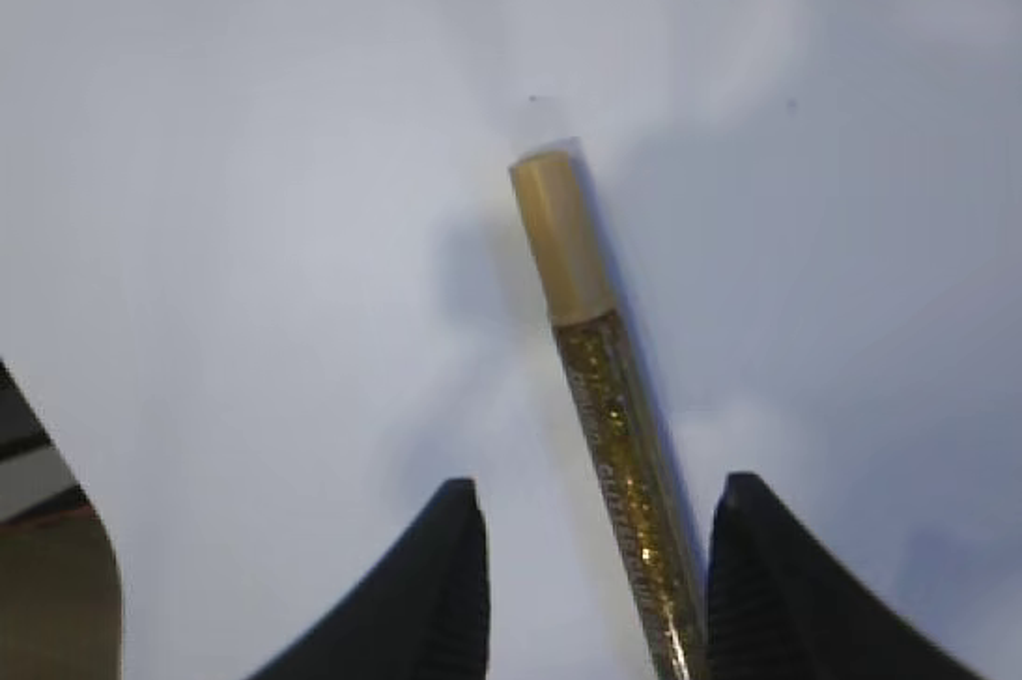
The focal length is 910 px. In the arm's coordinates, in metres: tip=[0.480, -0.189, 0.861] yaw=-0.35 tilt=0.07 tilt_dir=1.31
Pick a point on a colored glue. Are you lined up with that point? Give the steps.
Colored glue: at (617, 439)
Where the gripper would land: (589, 340)
Offset right in the picture ≈ 0.005 m
Offset up in the picture ≈ -0.020 m
Picture right, in the arm's axes = (cos(yaw), sin(yaw)) = (cos(-0.35), sin(-0.35)) = (0.939, -0.343)
Picture up, in the arm's axes = (-sin(yaw), cos(yaw)) = (0.343, 0.939)
Move = offset right × picture right + offset up × picture up = 0.005 × (0.939, -0.343) + (-0.020) × (0.343, 0.939) = (-0.002, -0.020) m
Goal = tip + move = (0.480, -0.189) + (-0.002, -0.020) = (0.478, -0.209) m
Length of the move = √((-0.002)² + (-0.020)²) = 0.02010 m
Lined up (within 0.02 m)? 0.02010 ≥ 0.02, so no
